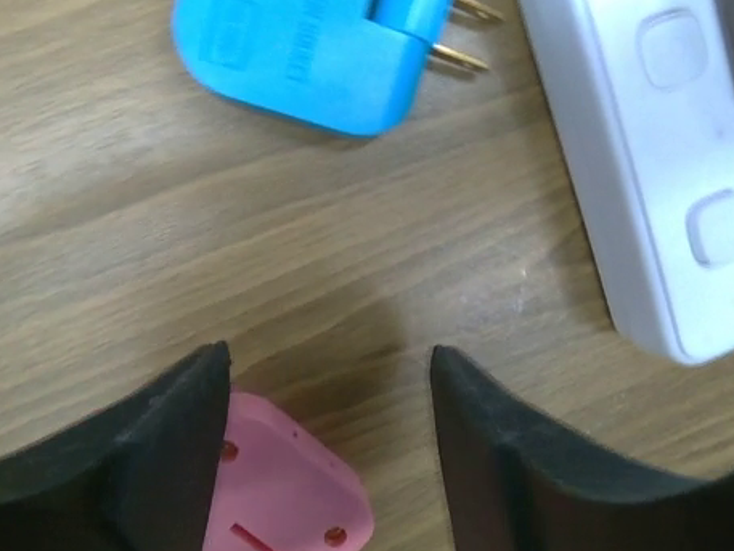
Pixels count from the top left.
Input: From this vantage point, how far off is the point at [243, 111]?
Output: approx. 0.153 metres
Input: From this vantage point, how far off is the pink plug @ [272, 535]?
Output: approx. 0.150 metres
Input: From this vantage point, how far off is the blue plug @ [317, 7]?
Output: approx. 0.136 metres
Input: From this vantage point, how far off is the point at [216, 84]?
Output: approx. 0.136 metres
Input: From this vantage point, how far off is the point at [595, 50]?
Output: approx. 0.136 metres
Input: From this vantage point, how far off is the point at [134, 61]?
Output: approx. 0.147 metres
